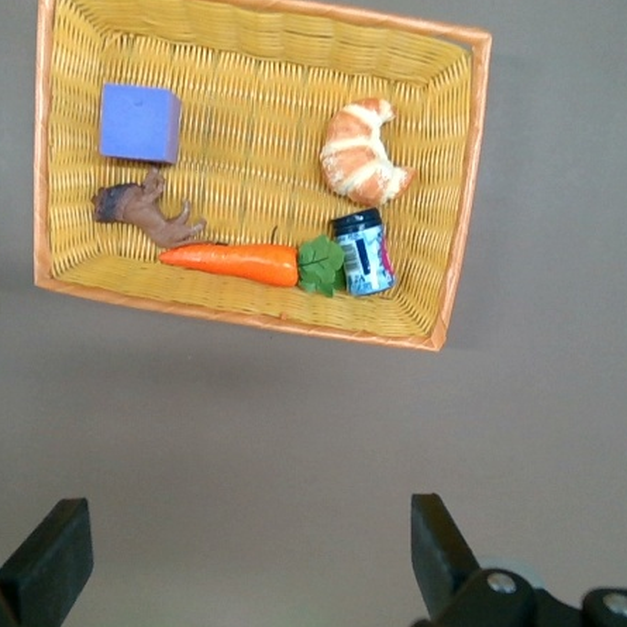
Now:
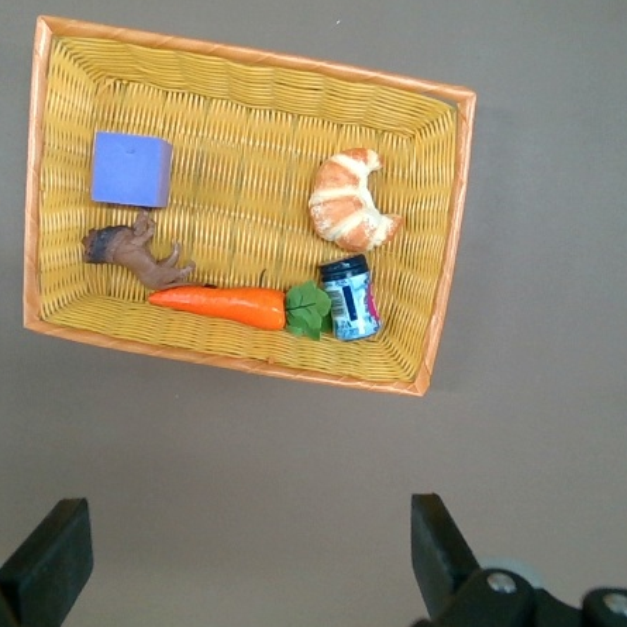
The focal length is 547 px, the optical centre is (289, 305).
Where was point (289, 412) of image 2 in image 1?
[303, 371]
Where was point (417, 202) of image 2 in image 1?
[431, 153]
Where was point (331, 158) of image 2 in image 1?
[343, 109]
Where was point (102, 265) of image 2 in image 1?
[112, 224]
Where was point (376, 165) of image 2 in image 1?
[389, 116]
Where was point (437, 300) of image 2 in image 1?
[453, 252]
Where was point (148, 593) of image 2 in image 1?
[164, 556]
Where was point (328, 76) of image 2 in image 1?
[339, 21]
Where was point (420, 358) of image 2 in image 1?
[436, 313]
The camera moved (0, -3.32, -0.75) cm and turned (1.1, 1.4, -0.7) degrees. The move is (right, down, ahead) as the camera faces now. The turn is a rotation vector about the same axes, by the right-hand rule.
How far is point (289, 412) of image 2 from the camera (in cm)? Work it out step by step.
Match in image 1: (303, 371)
Lens distortion: small
Without the rotation = (303, 371) rotated by (-1.1, -1.4, 0.7) degrees = (289, 382)
Shift in y = 382 - 412 = -30 px
Pixels from centre = 382 - 305 = 77 px
Depth = (focal length * move down - pixels from centre * move ahead) / shift = (547 * (-3.32) - 77 * (-0.75)) / (-30) = (-1816.04 - (-57.75)) / (-30) = -1758.29 / (-30) = 58.6 cm
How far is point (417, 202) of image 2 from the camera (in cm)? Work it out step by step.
Match in image 1: (431, 153)
Lens distortion: small
Without the rotation = (431, 153) rotated by (-1.1, -1.4, 0.7) degrees = (418, 167)
Shift in y = 167 - 202 = -35 px
Pixels from centre = 167 - 305 = -138 px
Depth = (focal length * move down - pixels from centre * move ahead) / shift = (547 * (-3.32) - (-138) * (-0.75)) / (-35) = (-1816.04 - 103.5) / (-35) = -1919.54 / (-35) = 54.8 cm
